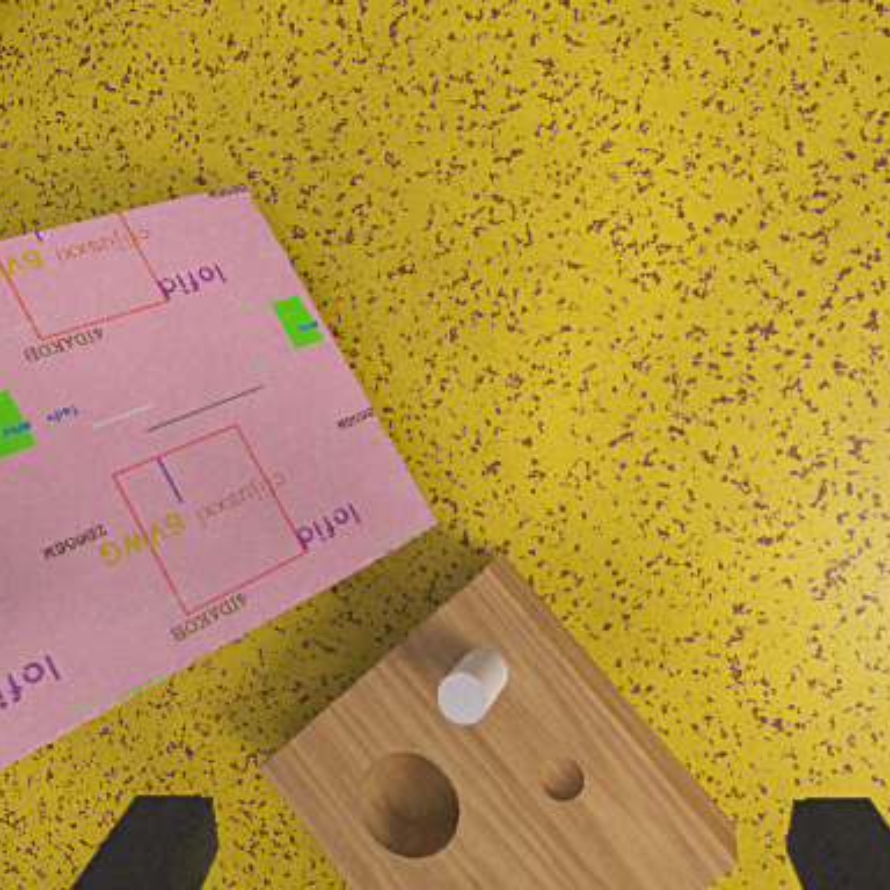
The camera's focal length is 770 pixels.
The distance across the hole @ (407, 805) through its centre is 0.028 m.
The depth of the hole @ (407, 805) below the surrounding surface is 0.015 m.
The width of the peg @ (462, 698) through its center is 0.012 m.
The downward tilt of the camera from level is 71 deg.
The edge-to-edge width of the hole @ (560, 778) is 0.012 m.
